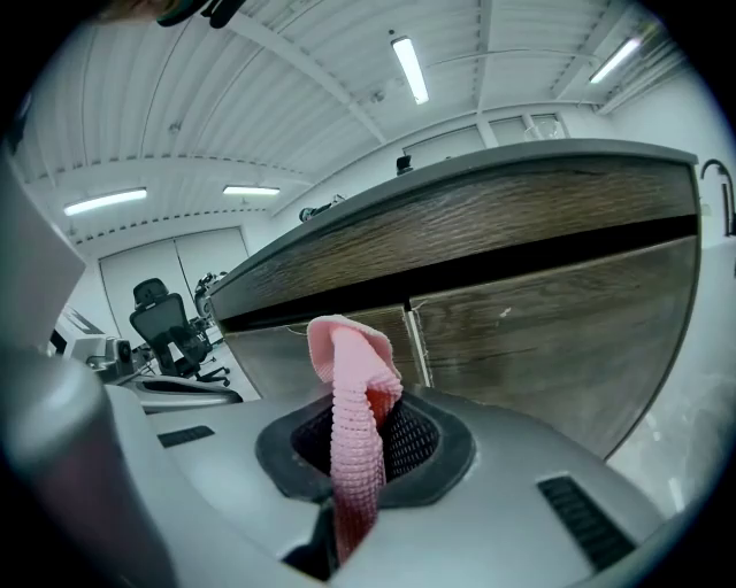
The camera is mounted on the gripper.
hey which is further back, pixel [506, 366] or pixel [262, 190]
pixel [262, 190]

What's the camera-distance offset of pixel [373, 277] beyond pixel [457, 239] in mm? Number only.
31

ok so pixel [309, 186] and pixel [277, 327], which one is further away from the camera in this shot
pixel [309, 186]

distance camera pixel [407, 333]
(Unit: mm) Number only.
150

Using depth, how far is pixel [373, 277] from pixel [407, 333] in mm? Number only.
59

